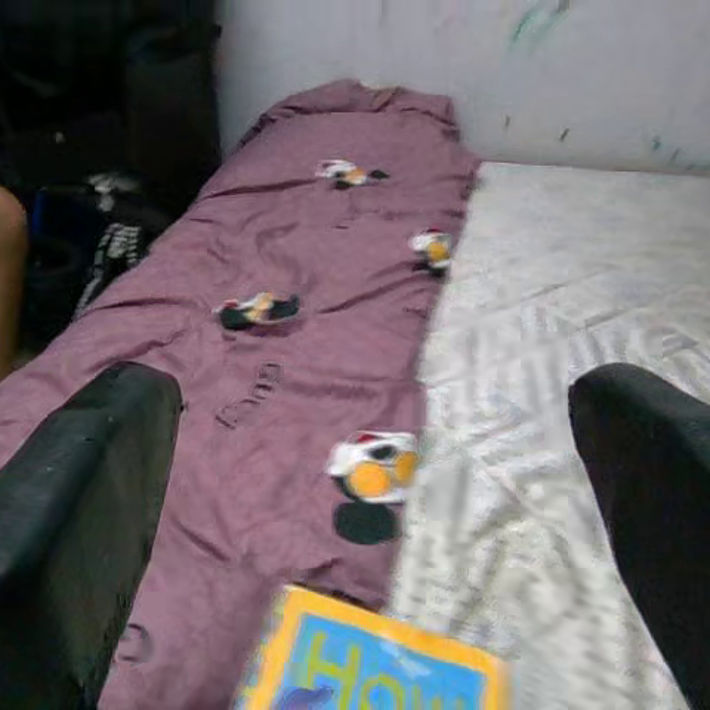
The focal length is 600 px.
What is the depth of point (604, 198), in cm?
107.7
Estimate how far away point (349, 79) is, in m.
1.250
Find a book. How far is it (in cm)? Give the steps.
Pixel: (329, 654)
Opposite edges: (259, 648), (477, 648)
Size in pixels = 477 - 259 = 218 px
Real size ~ 14.6 cm
Depth = focal length * real size / size in pixels = 600 * 14.6 / 218 = 40.2 cm
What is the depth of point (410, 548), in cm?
48.6
